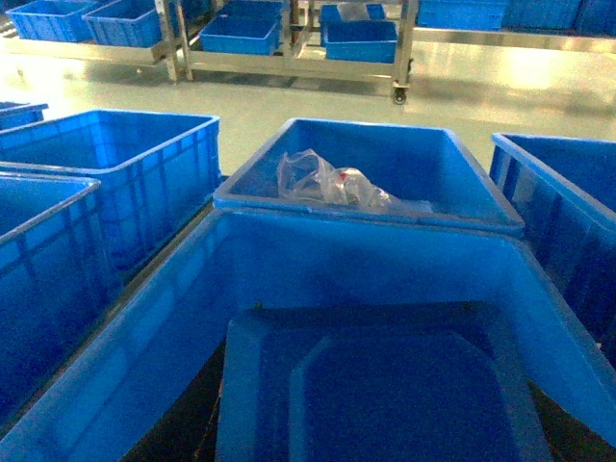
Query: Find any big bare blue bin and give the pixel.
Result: <366, 255>
